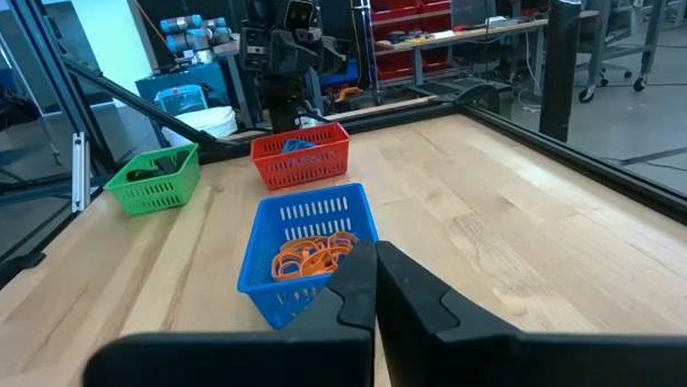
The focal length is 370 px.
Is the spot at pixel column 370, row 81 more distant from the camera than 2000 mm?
Yep.
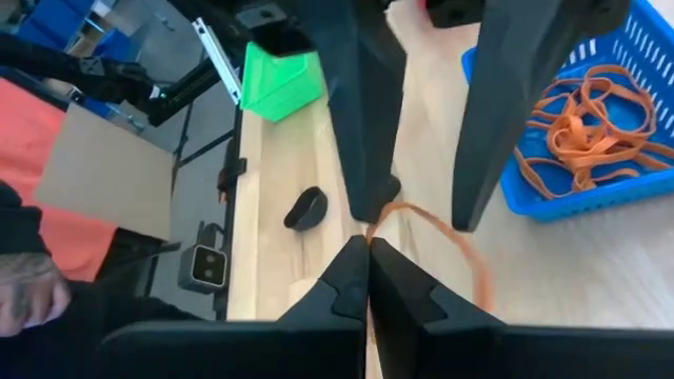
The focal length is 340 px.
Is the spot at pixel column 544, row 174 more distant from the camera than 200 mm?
Yep.
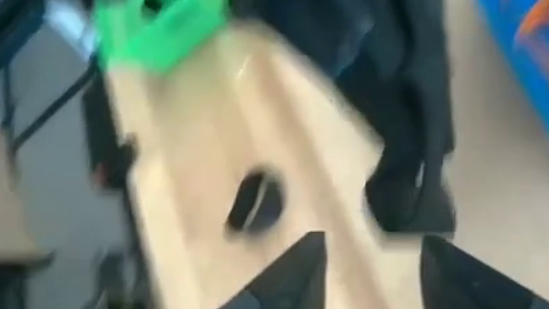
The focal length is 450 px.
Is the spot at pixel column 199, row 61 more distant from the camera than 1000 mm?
Nope.
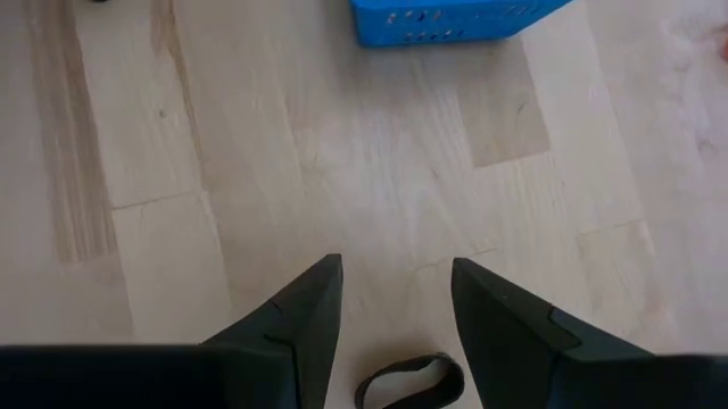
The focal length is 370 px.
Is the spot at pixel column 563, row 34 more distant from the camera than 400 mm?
Nope.
